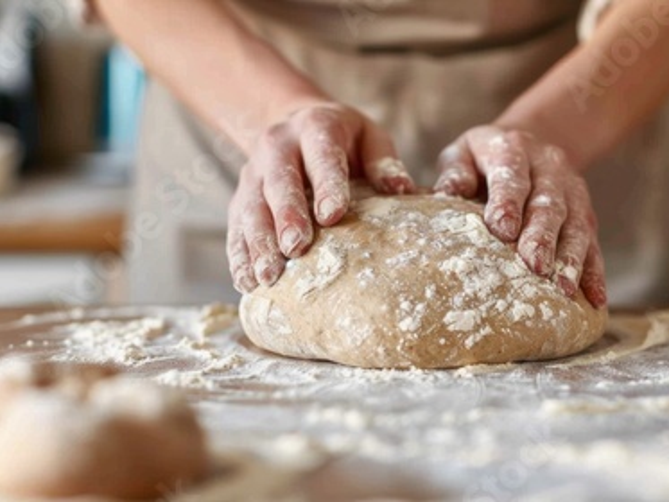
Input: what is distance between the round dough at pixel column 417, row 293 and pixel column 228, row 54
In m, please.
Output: 0.274 m
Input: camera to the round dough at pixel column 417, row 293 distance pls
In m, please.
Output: 0.961 m
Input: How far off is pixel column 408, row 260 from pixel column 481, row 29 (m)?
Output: 0.337 m
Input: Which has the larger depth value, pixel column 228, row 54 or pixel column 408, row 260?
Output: Pixel column 228, row 54
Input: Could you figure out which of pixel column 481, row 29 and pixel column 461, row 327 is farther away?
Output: Pixel column 481, row 29
